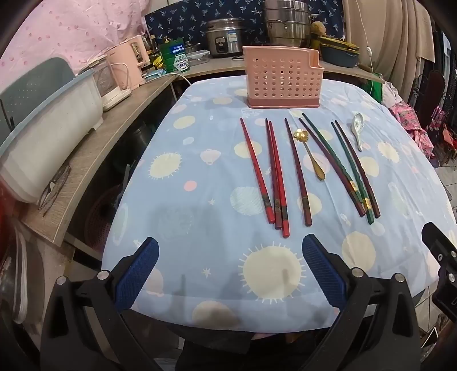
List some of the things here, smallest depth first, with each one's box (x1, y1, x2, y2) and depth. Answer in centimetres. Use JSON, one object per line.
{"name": "green chopstick", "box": [331, 121, 374, 225], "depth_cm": 17.8}
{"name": "dark brown chopstick", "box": [335, 120, 380, 218], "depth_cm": 18.5}
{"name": "red chopstick", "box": [269, 121, 290, 238], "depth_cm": 18.9}
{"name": "red chopstick", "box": [240, 118, 275, 224], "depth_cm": 20.4}
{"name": "dark brown chopstick", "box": [298, 118, 366, 217], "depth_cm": 20.8}
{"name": "red chopstick", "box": [265, 118, 282, 230], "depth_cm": 21.3}
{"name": "dark brown chopstick", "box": [284, 118, 312, 226], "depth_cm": 21.5}
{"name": "gold spoon", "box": [294, 128, 325, 180], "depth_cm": 28.5}
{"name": "white ceramic spoon", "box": [351, 113, 364, 152], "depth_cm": 30.1}
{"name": "pink plastic basket", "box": [243, 46, 324, 108], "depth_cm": 31.4}
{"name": "clear plastic container", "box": [187, 50, 210, 66], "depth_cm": 75.5}

